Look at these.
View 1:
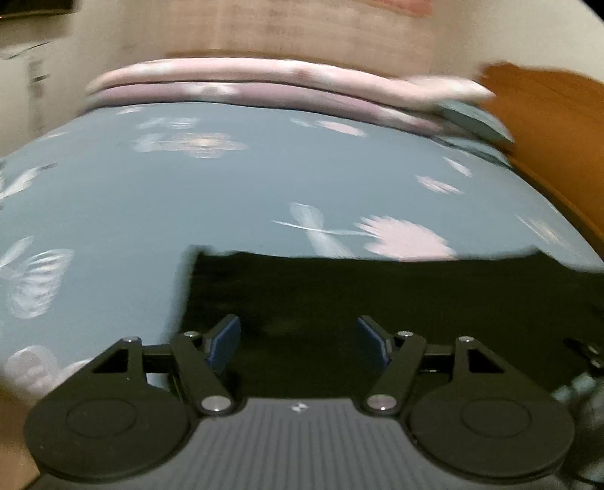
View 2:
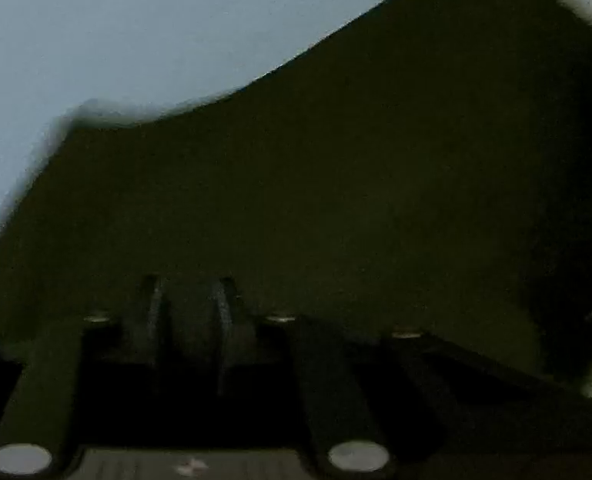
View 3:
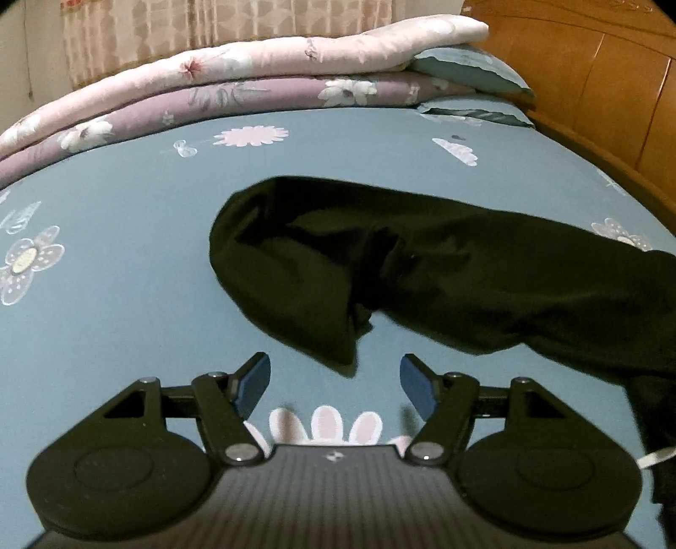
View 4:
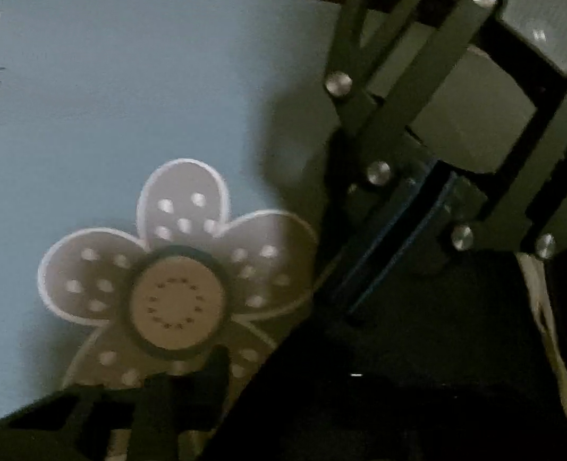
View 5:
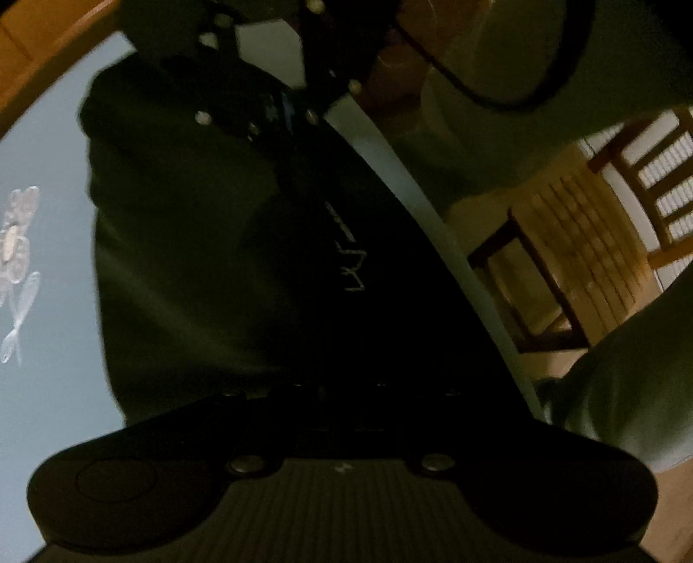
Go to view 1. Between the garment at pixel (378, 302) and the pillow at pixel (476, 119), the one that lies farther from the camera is the pillow.
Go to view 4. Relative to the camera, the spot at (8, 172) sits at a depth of 17.8cm.
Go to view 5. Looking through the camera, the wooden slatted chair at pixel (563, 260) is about 46.6cm away.
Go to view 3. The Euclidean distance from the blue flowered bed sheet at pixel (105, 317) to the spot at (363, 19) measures 243.3cm.
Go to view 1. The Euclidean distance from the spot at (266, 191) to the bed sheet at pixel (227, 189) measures 6.2cm.
